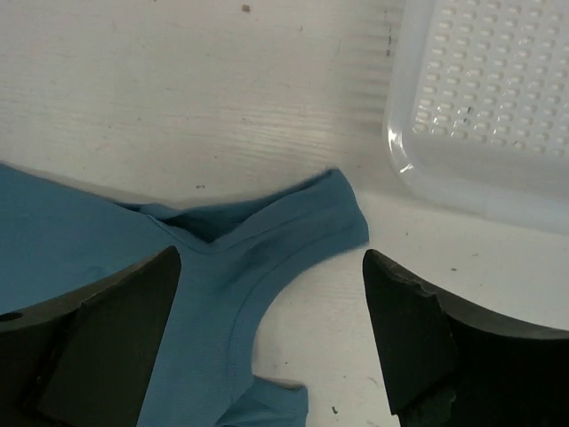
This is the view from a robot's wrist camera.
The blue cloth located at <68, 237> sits 0.294 metres from the camera.
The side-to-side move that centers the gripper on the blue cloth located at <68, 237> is 0.179 metres to the left.
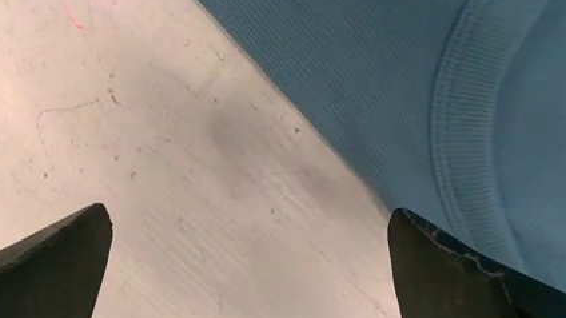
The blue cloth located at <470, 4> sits 0.170 metres from the camera.
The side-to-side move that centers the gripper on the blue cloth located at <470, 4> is 0.071 metres to the right.
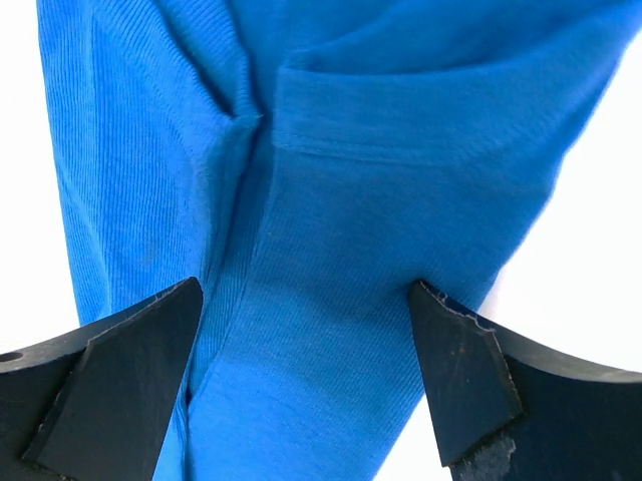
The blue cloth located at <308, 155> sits 0.141 metres from the camera.
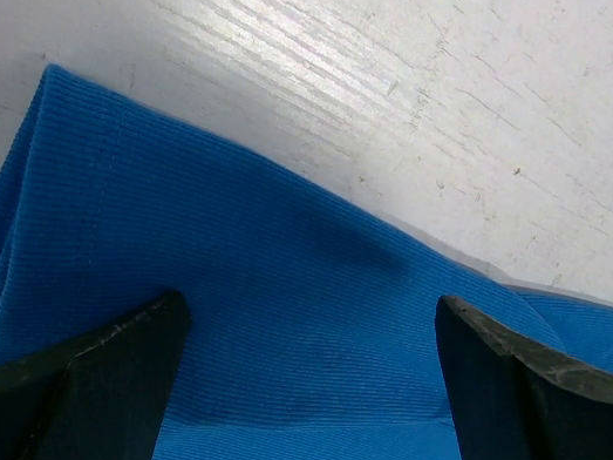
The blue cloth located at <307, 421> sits 0.177 metres from the camera.
